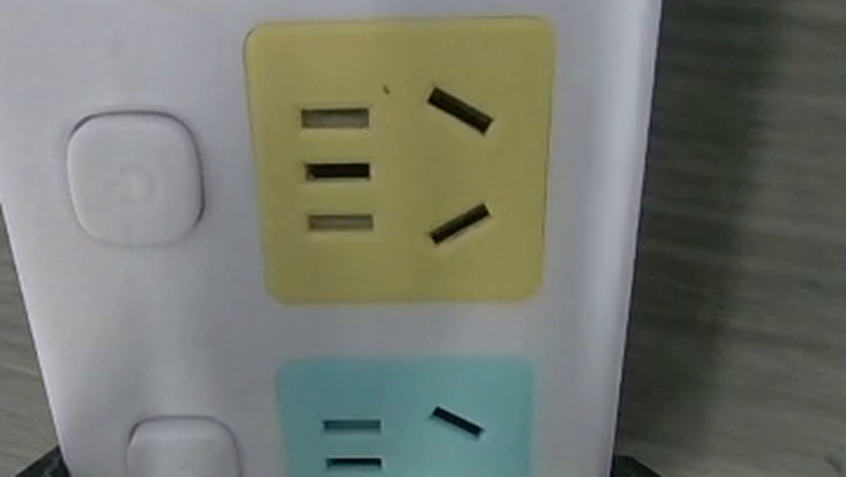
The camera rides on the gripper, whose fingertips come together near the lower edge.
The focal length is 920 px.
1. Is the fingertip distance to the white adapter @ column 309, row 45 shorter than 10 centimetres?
Yes
